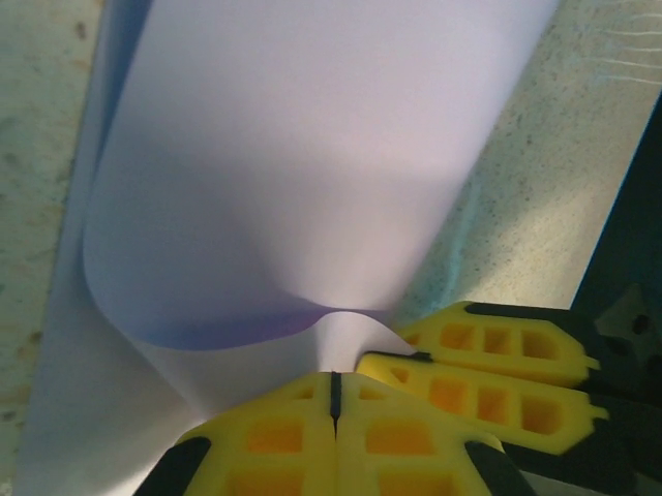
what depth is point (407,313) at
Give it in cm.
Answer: Close to 14.9 centimeters.
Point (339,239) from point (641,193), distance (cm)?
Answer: 57.5 centimeters
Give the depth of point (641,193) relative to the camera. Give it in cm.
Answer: Its depth is about 51.1 centimeters.
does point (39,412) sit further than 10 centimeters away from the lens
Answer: no
